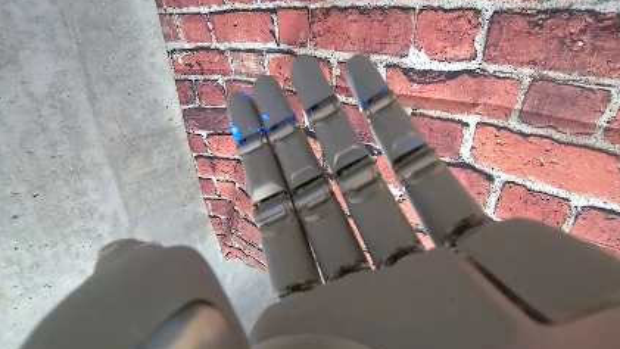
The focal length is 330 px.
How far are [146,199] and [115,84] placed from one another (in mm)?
307

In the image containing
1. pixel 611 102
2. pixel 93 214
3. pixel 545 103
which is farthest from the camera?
pixel 93 214

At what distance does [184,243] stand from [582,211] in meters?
1.065

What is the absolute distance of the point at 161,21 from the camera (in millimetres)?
826

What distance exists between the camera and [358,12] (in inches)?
20.73

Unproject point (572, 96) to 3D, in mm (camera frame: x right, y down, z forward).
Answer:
(316, -85, 400)

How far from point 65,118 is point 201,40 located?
1.182 feet

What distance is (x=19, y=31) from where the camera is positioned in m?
0.689

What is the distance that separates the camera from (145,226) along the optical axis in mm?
989

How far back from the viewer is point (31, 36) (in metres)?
0.704

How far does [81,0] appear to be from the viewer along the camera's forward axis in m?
0.763

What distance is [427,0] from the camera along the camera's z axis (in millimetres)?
462

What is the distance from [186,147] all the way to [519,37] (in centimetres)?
91.6

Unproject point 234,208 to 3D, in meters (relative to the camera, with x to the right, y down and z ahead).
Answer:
(-0.217, 0.092, 0.943)

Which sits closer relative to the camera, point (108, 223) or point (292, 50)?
point (292, 50)

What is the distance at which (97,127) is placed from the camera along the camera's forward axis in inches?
32.98

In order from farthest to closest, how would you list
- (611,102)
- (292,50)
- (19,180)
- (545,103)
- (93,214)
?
1. (93,214)
2. (19,180)
3. (292,50)
4. (545,103)
5. (611,102)

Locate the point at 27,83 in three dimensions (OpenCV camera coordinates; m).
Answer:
(-0.603, -0.177, 0.711)

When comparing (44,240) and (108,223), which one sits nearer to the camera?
(44,240)

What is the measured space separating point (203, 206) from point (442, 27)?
36.84 inches

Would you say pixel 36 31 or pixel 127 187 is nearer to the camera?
pixel 36 31

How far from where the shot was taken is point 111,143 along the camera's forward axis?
868 millimetres

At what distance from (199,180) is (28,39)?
0.492m
